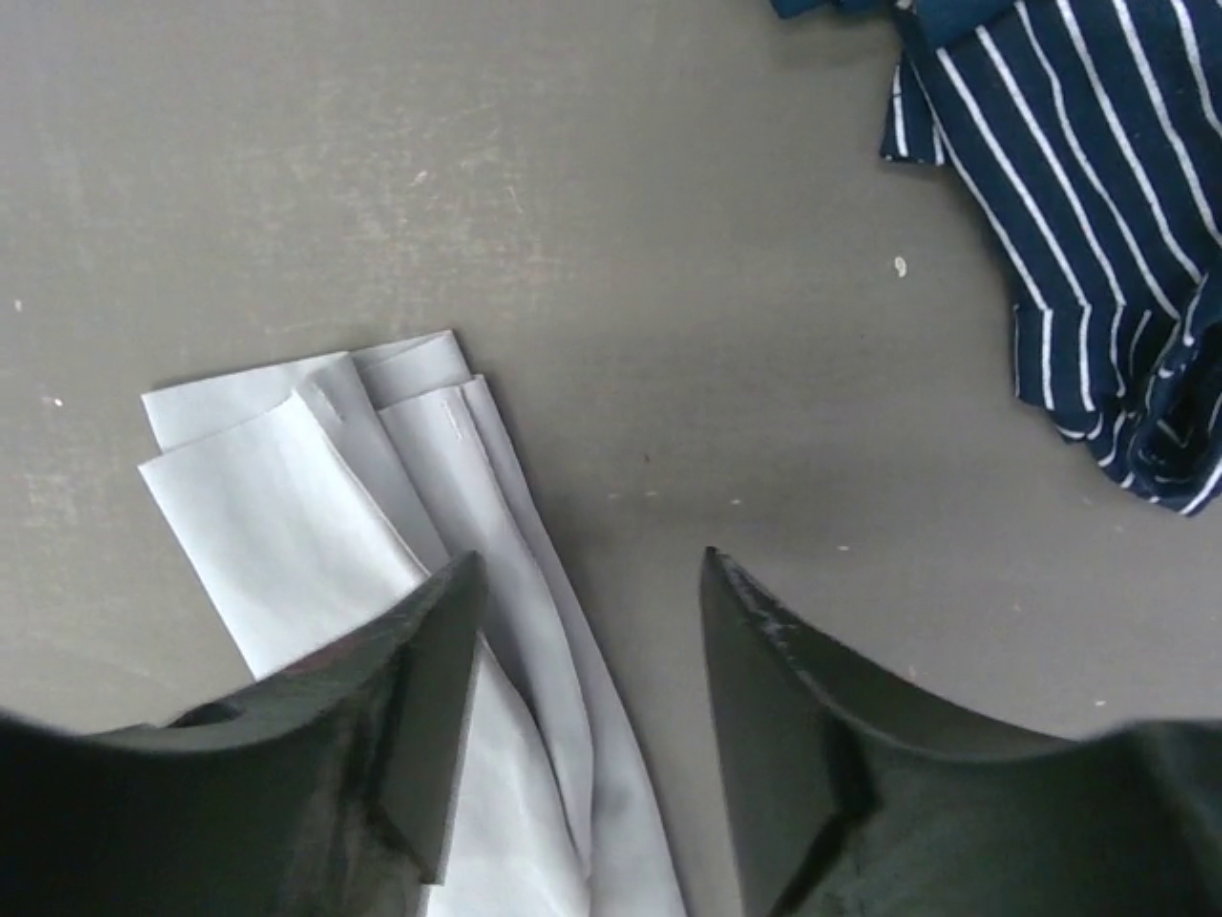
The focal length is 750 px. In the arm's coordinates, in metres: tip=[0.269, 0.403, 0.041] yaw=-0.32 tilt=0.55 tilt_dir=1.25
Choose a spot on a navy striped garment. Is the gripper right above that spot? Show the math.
Navy striped garment: at (1072, 109)
Spot straight below the gripper: (593, 519)
Error right in the picture ≈ 0.081 m
Error up in the picture ≈ 0.085 m
Picture right, in the arm's axes = (cos(yaw), sin(yaw)) = (cos(-0.32), sin(-0.32)) = (0.949, -0.315)
Picture up, in the arm's axes = (-sin(yaw), cos(yaw)) = (0.315, 0.949)
Move = error right · picture right + error up · picture up = 0.081 · (0.949, -0.315) + 0.085 · (0.315, 0.949) = (0.104, 0.055) m
New position = tip + move = (0.269, 0.403) + (0.104, 0.055) = (0.373, 0.458) m
Length of the move = √(0.104² + 0.055²) = 0.118 m
Lined up (within 0.02 m)? 0.118 ≥ 0.02, so no
